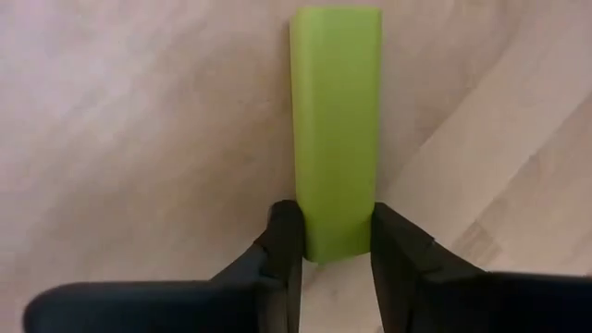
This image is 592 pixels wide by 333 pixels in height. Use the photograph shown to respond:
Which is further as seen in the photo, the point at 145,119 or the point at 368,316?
the point at 368,316

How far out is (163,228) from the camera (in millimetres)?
89

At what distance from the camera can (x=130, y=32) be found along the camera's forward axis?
7.3 centimetres

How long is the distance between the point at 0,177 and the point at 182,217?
0.148ft

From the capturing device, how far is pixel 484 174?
115mm

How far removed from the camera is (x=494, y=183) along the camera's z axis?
11.7 cm

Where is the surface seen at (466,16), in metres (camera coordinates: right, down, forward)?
(0.053, -0.049, 0.094)

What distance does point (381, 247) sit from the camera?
0.260ft

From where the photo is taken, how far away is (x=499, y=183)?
4.65 inches

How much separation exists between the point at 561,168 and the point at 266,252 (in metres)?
0.132

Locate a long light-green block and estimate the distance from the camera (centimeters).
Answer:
(335,120), 8.3 centimeters

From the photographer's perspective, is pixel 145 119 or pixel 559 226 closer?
pixel 145 119

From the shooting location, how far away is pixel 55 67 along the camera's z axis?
0.071 m

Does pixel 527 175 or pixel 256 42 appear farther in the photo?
pixel 527 175

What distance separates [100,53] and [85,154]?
1.03 inches

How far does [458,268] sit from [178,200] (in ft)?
0.244

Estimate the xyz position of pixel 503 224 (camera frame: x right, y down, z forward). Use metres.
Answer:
(0.087, 0.023, 0.125)

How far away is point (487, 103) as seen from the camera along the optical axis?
105mm
